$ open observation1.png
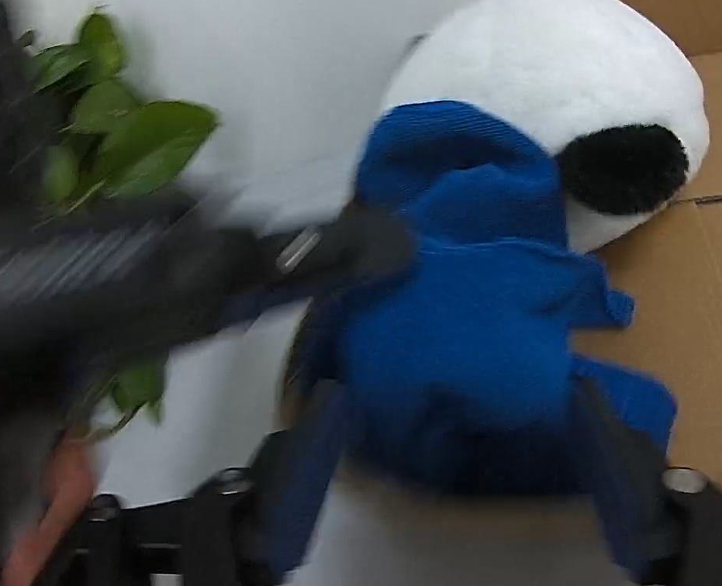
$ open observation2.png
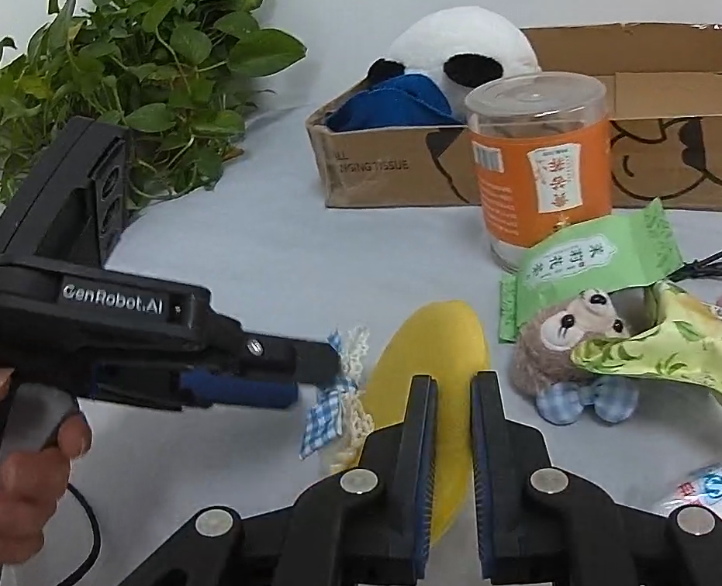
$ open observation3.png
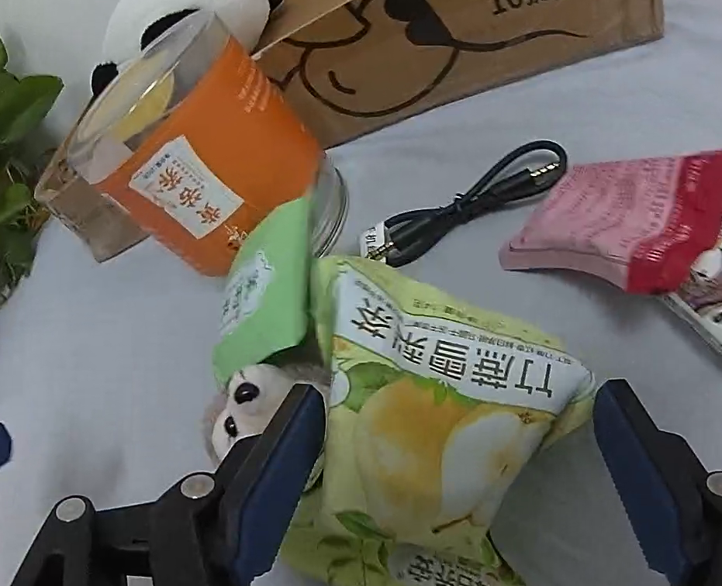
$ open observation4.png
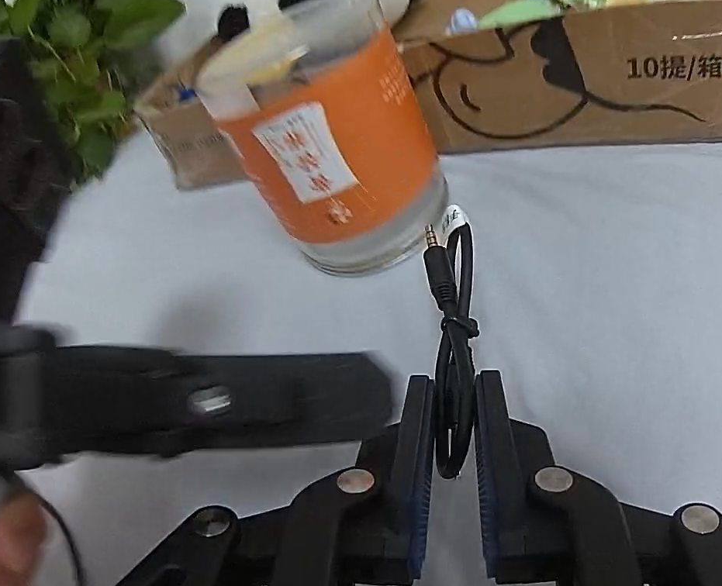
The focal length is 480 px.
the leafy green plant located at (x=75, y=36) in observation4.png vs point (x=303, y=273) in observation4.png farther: the leafy green plant located at (x=75, y=36) in observation4.png
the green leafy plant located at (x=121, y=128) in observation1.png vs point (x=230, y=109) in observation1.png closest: the green leafy plant located at (x=121, y=128) in observation1.png
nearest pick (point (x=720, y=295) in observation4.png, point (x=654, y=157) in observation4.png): point (x=720, y=295) in observation4.png
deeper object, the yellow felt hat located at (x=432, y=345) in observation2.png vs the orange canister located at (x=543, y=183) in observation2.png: the orange canister
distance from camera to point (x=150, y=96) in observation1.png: 41.2 cm
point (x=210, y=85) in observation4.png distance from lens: 15.5 cm
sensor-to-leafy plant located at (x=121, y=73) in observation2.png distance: 55.8 cm
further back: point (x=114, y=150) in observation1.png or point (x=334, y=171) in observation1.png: point (x=334, y=171) in observation1.png
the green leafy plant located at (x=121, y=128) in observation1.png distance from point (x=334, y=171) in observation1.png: 19.6 cm
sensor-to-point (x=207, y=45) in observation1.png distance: 35.6 cm
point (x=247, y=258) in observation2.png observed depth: 40.3 cm
